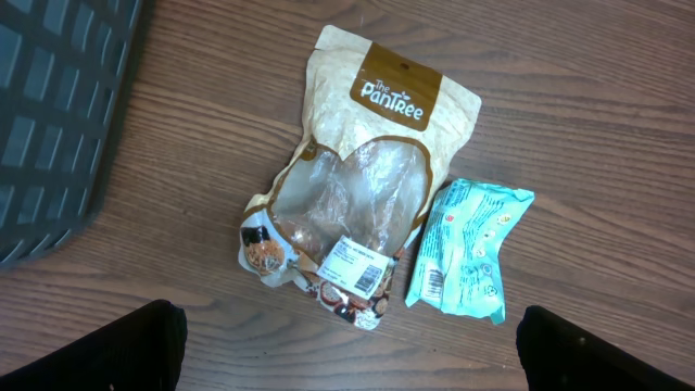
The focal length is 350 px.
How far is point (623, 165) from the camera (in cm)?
33.2
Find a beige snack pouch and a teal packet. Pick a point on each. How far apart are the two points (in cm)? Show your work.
Beige snack pouch: pixel (329, 228), depth ≈ 27.3 cm
Teal packet: pixel (479, 210), depth ≈ 28.5 cm
Offset in the image plane ≈ 12.1 cm
Depth offset = 28.5 - 27.3 = 1.2 cm
Straight-line distance = √(offset in the image plane² + depth offset²) = √(12.1² + 1.2²) = 12.2 cm
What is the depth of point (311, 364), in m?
0.307
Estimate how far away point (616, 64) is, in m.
0.333
